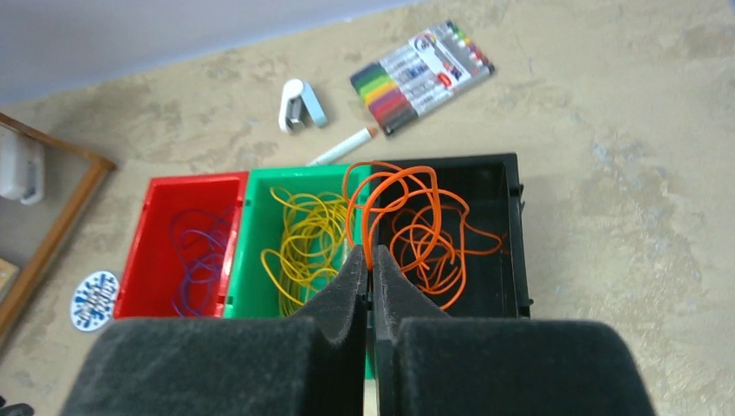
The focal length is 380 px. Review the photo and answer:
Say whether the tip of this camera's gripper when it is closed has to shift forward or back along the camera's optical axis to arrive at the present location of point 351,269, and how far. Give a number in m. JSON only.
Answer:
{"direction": "back", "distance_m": 0.035}

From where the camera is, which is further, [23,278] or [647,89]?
[23,278]

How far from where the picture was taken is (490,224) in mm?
362

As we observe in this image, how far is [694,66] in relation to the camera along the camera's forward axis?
36.6 centimetres

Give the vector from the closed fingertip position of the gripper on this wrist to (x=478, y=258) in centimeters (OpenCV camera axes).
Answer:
(9.9, 2.7, 20.3)

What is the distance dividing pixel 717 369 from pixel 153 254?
0.499 m

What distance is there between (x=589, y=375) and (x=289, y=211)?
0.368 m

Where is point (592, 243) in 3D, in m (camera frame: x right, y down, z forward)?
(0.195, 0.027, 0.334)

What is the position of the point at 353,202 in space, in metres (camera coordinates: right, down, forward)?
(-0.018, -0.010, 0.315)

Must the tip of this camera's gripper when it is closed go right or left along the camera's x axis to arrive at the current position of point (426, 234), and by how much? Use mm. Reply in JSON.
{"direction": "right", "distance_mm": 50}

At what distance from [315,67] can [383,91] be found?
115 mm

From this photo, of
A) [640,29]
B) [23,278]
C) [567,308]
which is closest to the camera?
[567,308]

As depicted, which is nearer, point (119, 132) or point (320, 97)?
point (320, 97)

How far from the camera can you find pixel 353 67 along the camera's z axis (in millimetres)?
475

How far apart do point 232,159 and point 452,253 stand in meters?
0.300

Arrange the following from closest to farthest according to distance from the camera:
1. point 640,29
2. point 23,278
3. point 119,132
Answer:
point 640,29 < point 23,278 < point 119,132

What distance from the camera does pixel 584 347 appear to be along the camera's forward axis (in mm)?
33

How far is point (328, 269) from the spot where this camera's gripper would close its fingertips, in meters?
0.202

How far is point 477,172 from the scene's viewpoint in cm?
31.5

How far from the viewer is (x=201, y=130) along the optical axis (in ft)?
1.659

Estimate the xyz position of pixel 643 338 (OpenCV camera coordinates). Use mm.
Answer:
(217, 100, 300)

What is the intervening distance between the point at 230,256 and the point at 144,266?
109 mm

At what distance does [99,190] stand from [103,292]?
21.8 cm

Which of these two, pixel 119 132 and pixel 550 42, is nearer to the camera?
pixel 550 42

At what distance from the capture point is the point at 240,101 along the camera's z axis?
1.658ft

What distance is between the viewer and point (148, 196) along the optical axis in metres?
0.383

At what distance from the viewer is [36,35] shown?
52.8 cm
